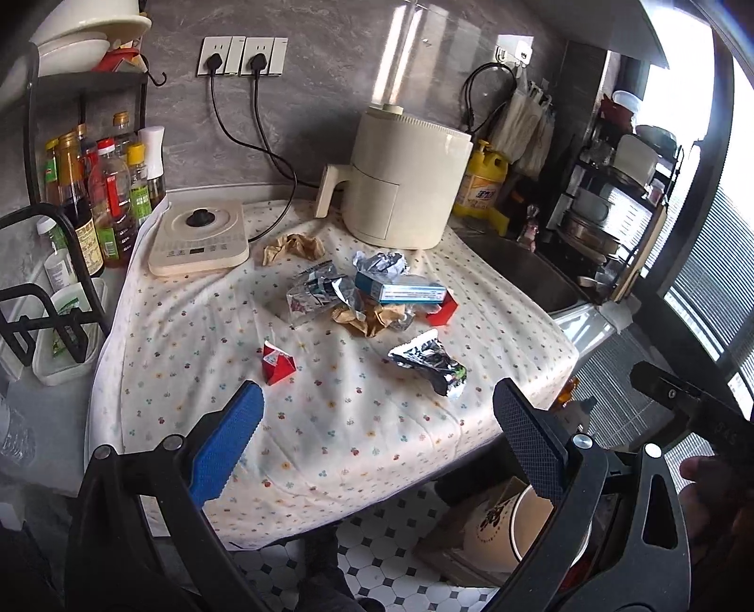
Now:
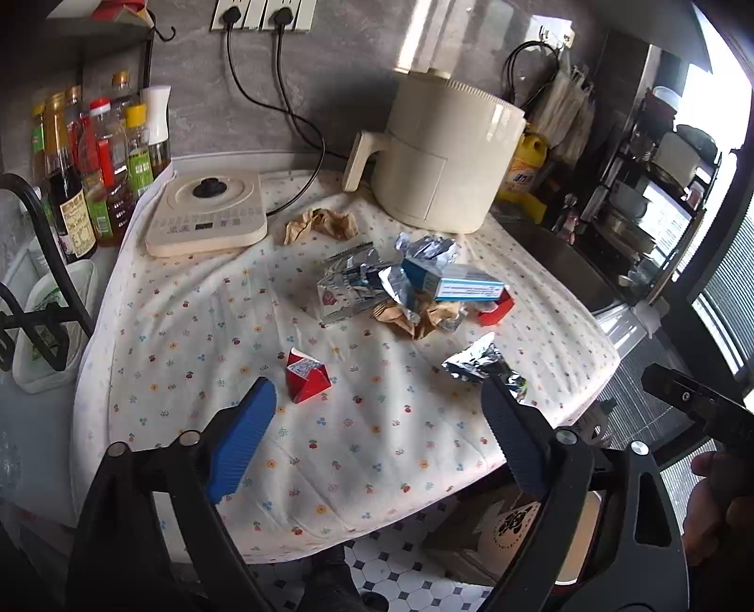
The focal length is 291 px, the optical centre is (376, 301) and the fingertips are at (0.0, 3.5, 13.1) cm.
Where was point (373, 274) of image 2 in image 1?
[328, 284]
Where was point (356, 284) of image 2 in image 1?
[315, 292]
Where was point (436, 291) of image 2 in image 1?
[380, 295]
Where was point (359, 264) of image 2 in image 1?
[317, 277]
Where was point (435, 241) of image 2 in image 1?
[387, 256]
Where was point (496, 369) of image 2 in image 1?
[438, 359]
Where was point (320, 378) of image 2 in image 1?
[287, 363]
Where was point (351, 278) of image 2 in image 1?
[311, 288]
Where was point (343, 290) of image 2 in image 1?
[306, 297]
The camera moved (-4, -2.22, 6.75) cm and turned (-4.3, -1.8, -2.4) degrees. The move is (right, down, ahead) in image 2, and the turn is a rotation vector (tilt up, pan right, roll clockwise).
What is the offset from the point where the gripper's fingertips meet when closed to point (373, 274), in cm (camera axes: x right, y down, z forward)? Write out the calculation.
Same point in image 1: (328, 284)
Lens distortion: small
Corrected for the turn = (328, 284) rotated by (4.3, 1.8, 2.4) degrees = (338, 260)
Parallax in x = 338 - 373 = -35 px
Pixels from centre = 338 - 376 = -38 px
Depth = (focal length × move right - pixels from centre × move ahead) / parallax = (291 × (-4) - (-38) × 6.75) / (-35) = (-1164 - (-256.5)) / (-35) = -907.5 / (-35) = 25.9 cm
Right of the camera = (x - centre x) × depth / focal length = (373 - 376) × 25.9 / 291 = -0.3 cm
Down from the camera = (y - centre y) × depth / focal length = (274 - 301) × 25.9 / 291 = -2.4 cm
Offset = (right, down, depth) - fingertips = (-0.3, -2.4, 25.9) - (0.0, 3.5, 13.1) = (-0.3, -5.9, 12.8) cm
If I closed now, would that point be between the fingertips? no
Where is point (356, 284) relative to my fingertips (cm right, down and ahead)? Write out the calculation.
Same point in image 1: (315, 292)
Lens distortion: small
Corrected for the turn = (315, 292) rotated by (4.3, 1.8, 2.4) degrees = (325, 268)
Parallax in x = 325 - 356 = -31 px
Pixels from centre = 325 - 376 = -51 px
Depth = (focal length × move right - pixels from centre × move ahead) / parallax = (291 × (-4) - (-51) × 6.75) / (-31) = (-1164 - (-344.25)) / (-31) = -819.75 / (-31) = 26.4 cm
Right of the camera = (x - centre x) × depth / focal length = (356 - 376) × 26.4 / 291 = -1.8 cm
Down from the camera = (y - centre y) × depth / focal length = (284 - 301) × 26.4 / 291 = -1.5 cm
Offset = (right, down, depth) - fingertips = (-1.8, -1.5, 26.4) - (0.0, 3.5, 13.1) = (-1.8, -5.0, 13.3) cm
If I closed now, would that point be between the fingertips? no
